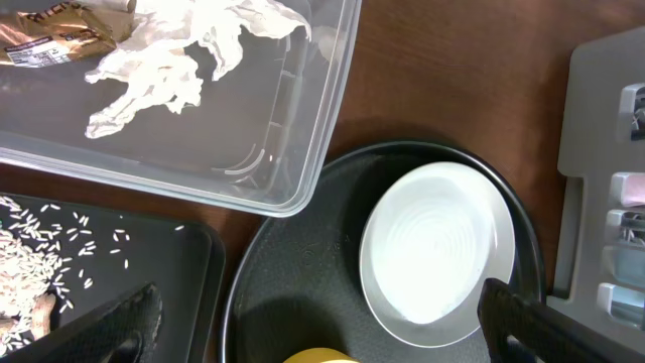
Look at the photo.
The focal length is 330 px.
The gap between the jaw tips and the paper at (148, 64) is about 21 cm.
